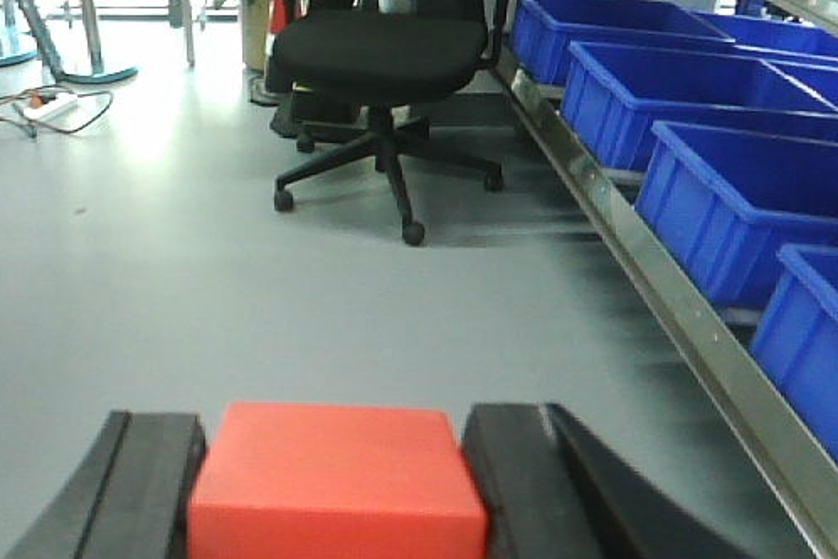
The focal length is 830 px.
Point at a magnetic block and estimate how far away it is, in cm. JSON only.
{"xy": [337, 532], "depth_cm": 8.9}
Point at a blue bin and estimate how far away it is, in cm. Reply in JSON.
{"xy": [726, 196], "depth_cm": 121.8}
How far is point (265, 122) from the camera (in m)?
2.687
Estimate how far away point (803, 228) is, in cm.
117.9
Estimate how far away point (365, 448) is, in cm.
10.1
